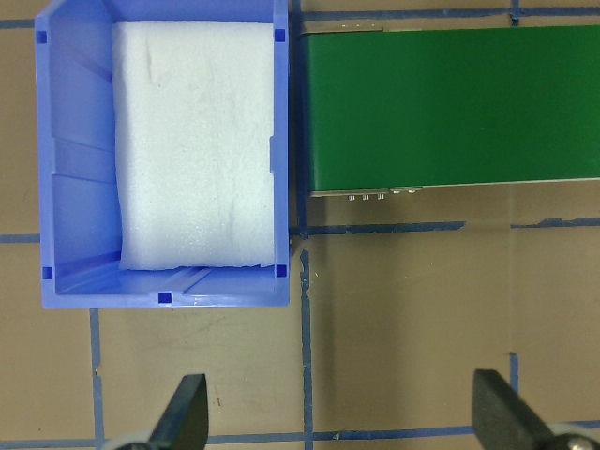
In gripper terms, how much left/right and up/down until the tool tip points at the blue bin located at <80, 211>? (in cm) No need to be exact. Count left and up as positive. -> (22, 4)
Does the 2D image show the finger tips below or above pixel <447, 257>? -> below
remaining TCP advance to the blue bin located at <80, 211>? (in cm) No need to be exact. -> 24
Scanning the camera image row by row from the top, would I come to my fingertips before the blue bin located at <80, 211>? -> no
